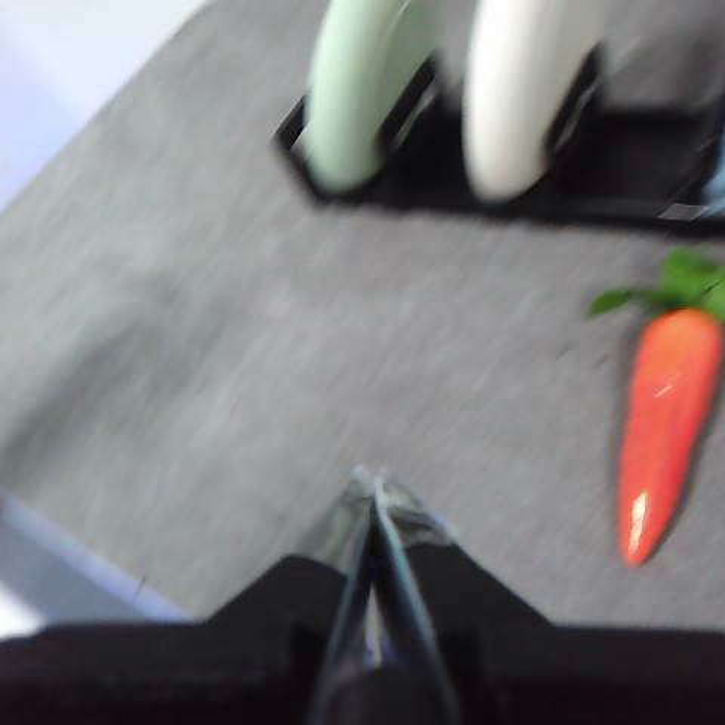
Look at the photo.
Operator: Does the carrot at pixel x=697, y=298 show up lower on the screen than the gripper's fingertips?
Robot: No
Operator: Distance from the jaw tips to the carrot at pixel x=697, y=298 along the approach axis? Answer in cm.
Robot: 25.8 cm
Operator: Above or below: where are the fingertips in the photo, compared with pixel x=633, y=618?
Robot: Above
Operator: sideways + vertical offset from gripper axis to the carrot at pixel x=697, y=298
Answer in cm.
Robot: Right: 18.3 cm and down: 3.5 cm
